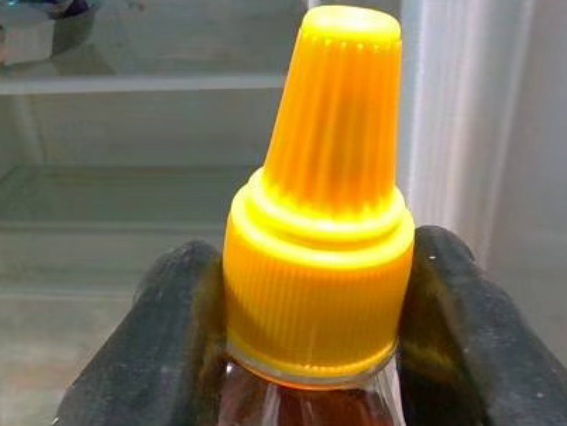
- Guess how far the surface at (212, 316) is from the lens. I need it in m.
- 0.075 m
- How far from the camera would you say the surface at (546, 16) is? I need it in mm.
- 174 mm
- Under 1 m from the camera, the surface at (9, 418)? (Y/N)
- Y
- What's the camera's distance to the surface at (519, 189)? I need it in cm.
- 21.0 cm
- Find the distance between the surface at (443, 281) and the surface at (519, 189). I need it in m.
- 0.149 m
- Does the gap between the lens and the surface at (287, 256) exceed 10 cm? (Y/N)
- N
